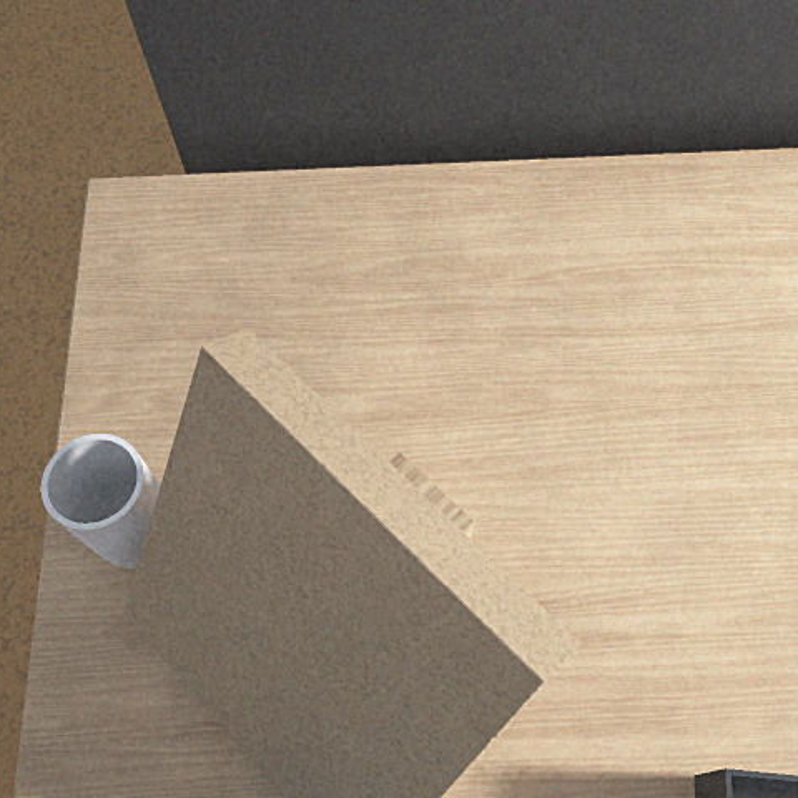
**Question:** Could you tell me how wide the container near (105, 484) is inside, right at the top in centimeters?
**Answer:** Roughly 4.0 cm

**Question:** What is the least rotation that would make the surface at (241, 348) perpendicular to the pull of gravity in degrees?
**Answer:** Roughly 31 degrees

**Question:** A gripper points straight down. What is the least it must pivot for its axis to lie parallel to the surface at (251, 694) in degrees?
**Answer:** Roughly 31 degrees

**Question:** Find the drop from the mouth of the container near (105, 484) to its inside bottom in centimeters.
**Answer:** Roughly 6.9 cm

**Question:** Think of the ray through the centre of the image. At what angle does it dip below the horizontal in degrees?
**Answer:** Roughly 65 degrees

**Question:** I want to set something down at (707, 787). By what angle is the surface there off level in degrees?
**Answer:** Roughly 90 degrees

